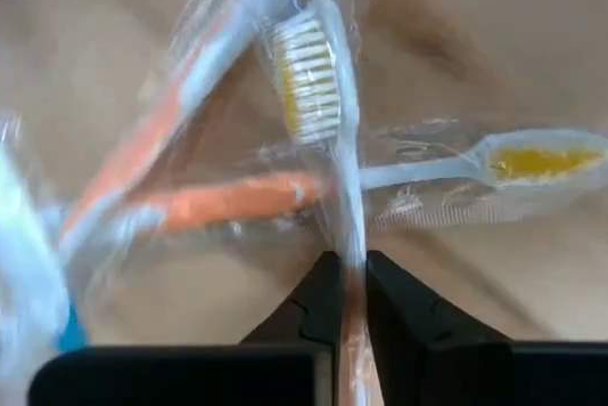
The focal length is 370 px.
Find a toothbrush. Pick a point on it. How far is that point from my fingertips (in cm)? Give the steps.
Where the fingertips would meet: at (356, 264), depth ≈ 10.9 cm
Toothbrush: at (527, 159), depth ≈ 10.0 cm
Forward = object depth - fingertip depth = 10.0 - 10.9 = -0.9 cm
Right of the fingertips ≈ 4.6 cm
Down from the fingertips ≈ -3.0 cm
Total distance = sqrt(forward^2 + right^2 + down^2) = sqrt((-0.9)^2 + 4.6^2 + (-3.0)^2) = 5.6 cm
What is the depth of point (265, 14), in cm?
9.5
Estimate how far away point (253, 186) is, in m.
0.106
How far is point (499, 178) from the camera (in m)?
0.102
